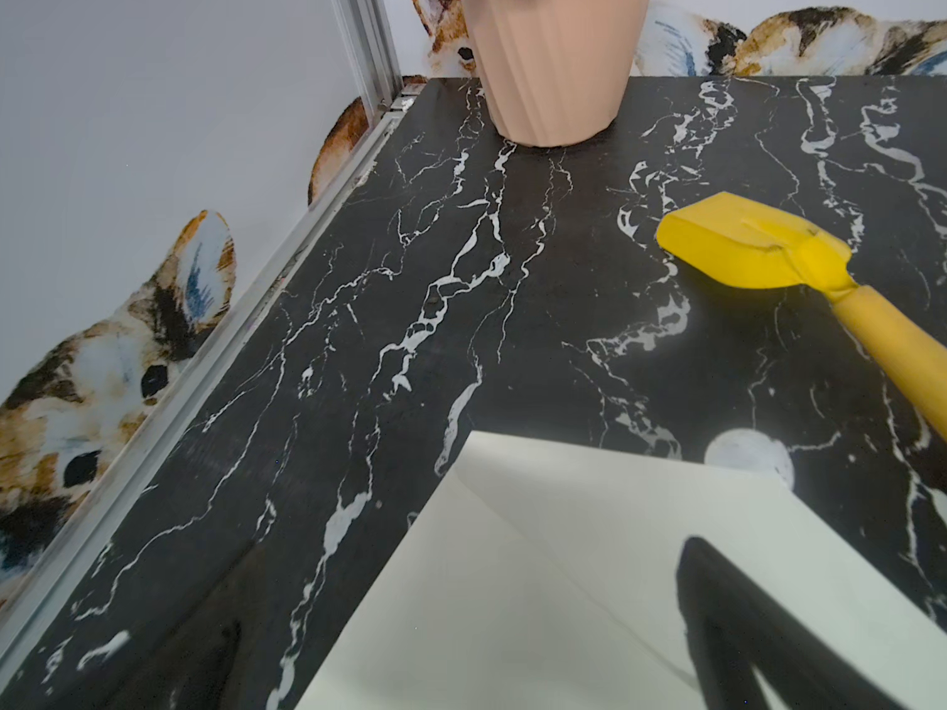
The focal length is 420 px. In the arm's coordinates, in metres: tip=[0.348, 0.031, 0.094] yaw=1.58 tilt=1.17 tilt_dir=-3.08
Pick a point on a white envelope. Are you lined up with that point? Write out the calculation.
White envelope: at (518, 606)
Spot straight below the gripper: (501, 618)
Error right in the picture ≈ 0.007 m
Error up in the picture ≈ 0.004 m
Picture right, in the arm's axes = (cos(yaw), sin(yaw)) = (cos(1.58), sin(1.58)) = (-0.009, 1.000)
Picture up, in the arm's axes = (-sin(yaw), cos(yaw)) = (-1.000, -0.009)
Move = error right × picture right + error up × picture up = 0.007 × (-0.009, 1.000) + 0.004 × (-1.000, -0.009) = (-0.004, 0.007) m
Goal = tip + move = (0.348, 0.031) + (-0.004, 0.007) = (0.344, 0.038) m
Length of the move = √((-0.004)² + 0.007²) = 0.008 m
Lined up (within 0.02 m)? 0.008 < 0.02, so yes
